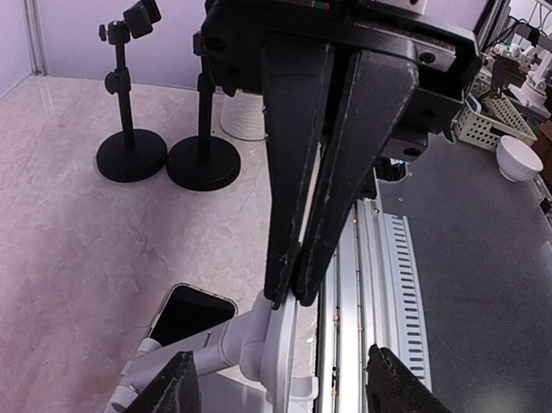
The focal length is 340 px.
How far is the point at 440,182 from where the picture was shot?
0.56m

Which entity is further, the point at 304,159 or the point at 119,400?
the point at 119,400

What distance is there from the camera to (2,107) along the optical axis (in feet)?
1.72

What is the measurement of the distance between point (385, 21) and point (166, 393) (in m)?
0.13

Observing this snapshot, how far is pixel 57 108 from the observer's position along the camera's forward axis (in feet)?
1.79

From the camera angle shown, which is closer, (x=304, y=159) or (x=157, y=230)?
(x=304, y=159)

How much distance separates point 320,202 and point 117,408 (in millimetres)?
130

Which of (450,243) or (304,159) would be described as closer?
(304,159)

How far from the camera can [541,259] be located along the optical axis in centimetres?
46.9

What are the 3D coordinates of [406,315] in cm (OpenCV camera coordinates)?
(15.7, 13.3, 37.1)

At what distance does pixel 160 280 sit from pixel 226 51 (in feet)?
1.01

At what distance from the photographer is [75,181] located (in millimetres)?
432

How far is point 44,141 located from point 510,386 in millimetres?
797

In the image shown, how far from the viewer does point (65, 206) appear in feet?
1.31

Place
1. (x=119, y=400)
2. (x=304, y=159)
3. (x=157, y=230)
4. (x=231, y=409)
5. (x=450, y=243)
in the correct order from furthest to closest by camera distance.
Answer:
(x=450, y=243) → (x=157, y=230) → (x=231, y=409) → (x=119, y=400) → (x=304, y=159)

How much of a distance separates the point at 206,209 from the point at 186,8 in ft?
1.45

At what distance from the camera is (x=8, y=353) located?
25.4 centimetres

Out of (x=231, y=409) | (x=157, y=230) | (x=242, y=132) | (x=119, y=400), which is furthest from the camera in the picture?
(x=242, y=132)

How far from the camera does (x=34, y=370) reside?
25.3 centimetres

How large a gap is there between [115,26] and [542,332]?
0.72 m

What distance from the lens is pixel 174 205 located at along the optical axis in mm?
435

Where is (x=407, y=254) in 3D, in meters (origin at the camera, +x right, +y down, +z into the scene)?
(0.181, 0.066, 0.435)

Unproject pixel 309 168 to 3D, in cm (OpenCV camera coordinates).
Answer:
(0.9, -1.1, 9.2)
